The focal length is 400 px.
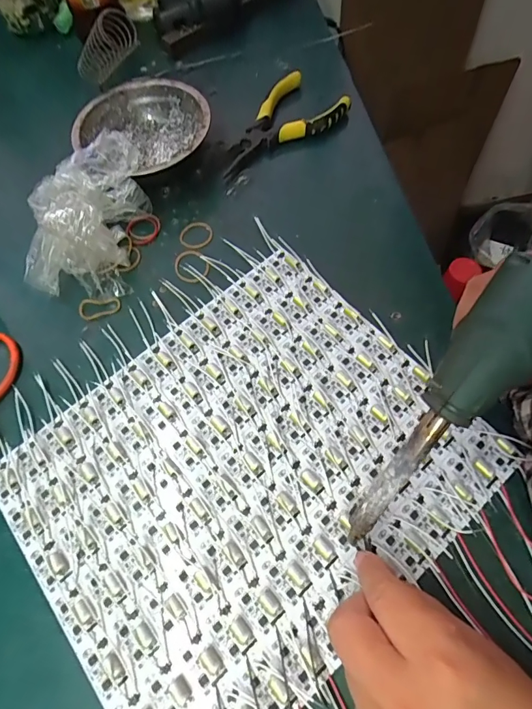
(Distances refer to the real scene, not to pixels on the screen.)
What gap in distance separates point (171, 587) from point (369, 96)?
2.658 feet

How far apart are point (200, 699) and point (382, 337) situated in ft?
0.835

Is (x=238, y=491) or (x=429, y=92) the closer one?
(x=238, y=491)

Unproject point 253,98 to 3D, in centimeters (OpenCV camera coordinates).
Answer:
(-1.2, -26.5, 41.5)

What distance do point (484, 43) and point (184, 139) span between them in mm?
522

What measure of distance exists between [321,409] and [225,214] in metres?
0.203

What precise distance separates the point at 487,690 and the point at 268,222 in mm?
333

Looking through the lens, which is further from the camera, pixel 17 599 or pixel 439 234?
pixel 439 234

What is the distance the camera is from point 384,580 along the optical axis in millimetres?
203

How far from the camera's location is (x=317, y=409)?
0.291 meters

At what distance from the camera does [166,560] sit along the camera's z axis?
0.840 ft

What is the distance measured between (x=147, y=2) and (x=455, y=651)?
0.656 meters

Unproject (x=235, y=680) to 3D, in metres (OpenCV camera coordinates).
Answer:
(-0.017, 0.185, 0.228)

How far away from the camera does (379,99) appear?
0.723 meters

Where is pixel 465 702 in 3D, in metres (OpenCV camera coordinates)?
(0.080, 0.139, 0.161)

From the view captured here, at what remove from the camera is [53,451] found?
291mm

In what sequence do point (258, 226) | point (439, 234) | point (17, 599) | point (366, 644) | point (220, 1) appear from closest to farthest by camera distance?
point (366, 644)
point (17, 599)
point (258, 226)
point (220, 1)
point (439, 234)

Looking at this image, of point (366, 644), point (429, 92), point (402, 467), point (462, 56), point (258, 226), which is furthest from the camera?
point (429, 92)

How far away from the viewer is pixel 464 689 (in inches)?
6.38

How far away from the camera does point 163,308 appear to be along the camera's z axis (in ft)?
1.087

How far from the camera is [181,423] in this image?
294 millimetres

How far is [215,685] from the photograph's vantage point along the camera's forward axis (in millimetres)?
228

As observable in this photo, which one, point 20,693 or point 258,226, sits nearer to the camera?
point 20,693
